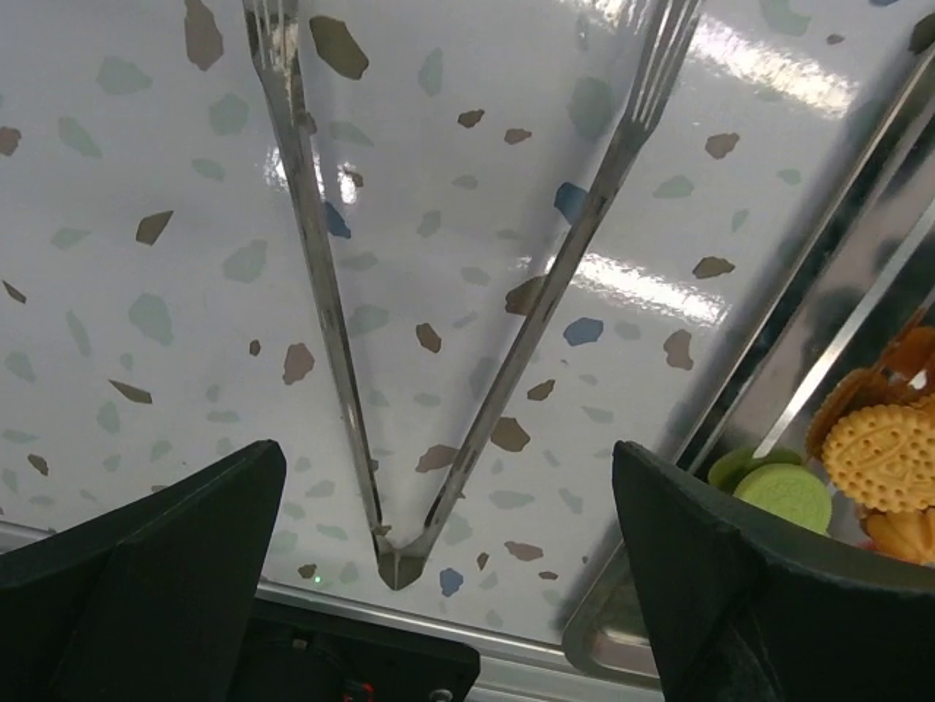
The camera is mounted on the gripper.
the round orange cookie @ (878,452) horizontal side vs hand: right
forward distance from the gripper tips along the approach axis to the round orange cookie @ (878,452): 4.4 centimetres
